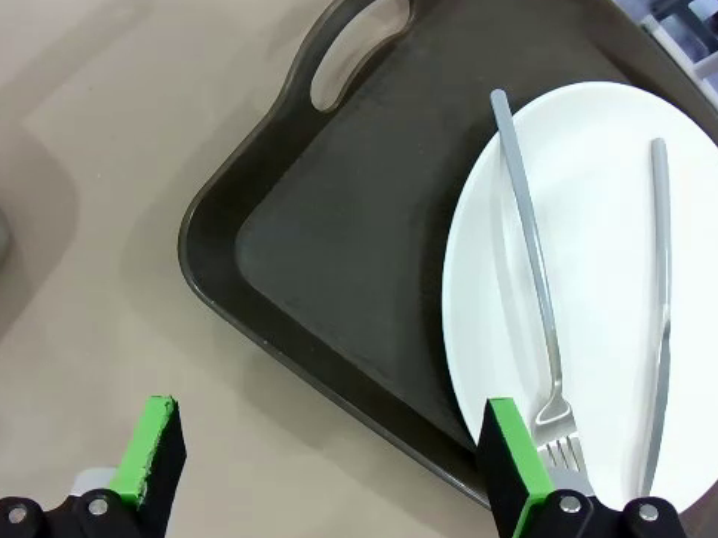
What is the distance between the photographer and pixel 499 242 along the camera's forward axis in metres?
0.248

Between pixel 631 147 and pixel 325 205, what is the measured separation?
0.186m

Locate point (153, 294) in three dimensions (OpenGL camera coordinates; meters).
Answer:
(-0.093, -0.012, -0.232)

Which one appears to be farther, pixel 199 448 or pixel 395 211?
pixel 395 211

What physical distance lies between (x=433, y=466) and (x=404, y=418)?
0.087 ft

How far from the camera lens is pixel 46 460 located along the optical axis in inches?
8.30

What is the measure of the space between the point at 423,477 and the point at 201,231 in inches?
6.22

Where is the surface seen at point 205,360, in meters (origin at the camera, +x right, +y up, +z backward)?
(-0.069, -0.042, -0.234)

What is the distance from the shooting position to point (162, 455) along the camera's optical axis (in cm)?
11.1

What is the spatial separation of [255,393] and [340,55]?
0.175 metres

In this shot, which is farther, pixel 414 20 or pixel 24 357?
pixel 414 20

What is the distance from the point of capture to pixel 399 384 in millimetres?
250

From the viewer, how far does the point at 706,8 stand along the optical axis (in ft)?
4.553

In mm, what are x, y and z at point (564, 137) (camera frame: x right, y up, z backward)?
(111, 71, -269)

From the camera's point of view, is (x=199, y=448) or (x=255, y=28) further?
(x=255, y=28)

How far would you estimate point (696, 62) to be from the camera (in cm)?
141.8

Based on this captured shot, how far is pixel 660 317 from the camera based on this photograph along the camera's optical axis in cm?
27.9

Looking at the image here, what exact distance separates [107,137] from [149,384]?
0.119m

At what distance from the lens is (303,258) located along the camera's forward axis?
0.797 feet

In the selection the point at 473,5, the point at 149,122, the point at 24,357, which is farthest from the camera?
the point at 473,5

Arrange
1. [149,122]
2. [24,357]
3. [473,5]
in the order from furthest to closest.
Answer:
1. [473,5]
2. [149,122]
3. [24,357]

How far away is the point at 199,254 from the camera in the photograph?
0.217 meters

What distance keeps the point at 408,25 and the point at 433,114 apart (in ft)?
0.172
